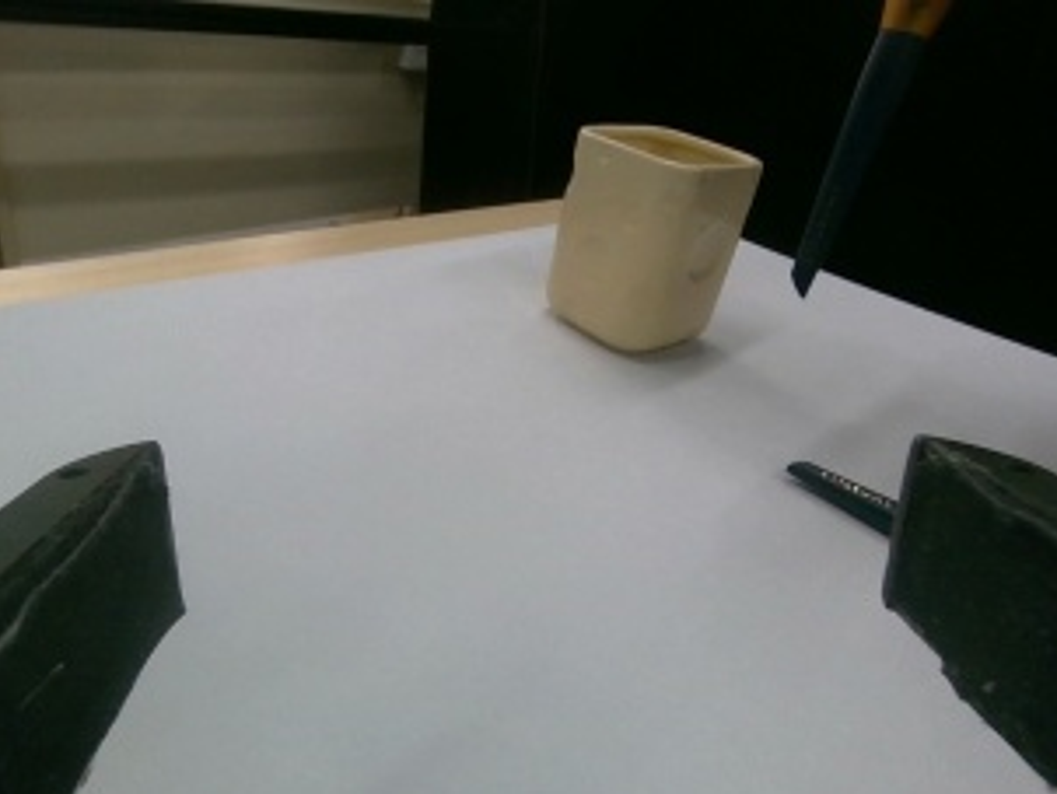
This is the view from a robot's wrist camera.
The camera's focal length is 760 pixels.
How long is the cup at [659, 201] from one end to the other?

5.4 inches

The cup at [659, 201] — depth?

15.0 inches

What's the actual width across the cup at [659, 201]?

3.8 inches

